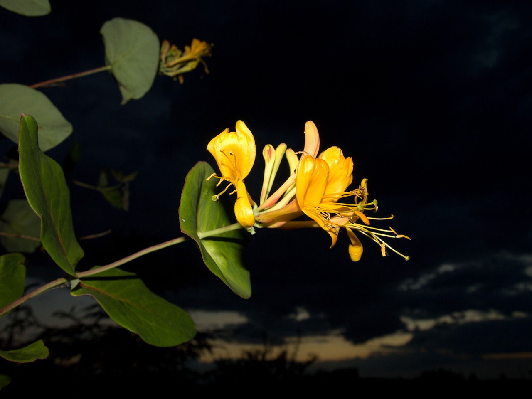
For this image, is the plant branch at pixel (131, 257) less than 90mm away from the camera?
No
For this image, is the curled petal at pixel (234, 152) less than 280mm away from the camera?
Yes
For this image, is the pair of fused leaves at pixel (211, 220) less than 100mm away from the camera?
No
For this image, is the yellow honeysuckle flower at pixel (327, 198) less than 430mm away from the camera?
Yes
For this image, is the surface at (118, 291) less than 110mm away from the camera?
No
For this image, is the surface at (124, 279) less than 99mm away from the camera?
No
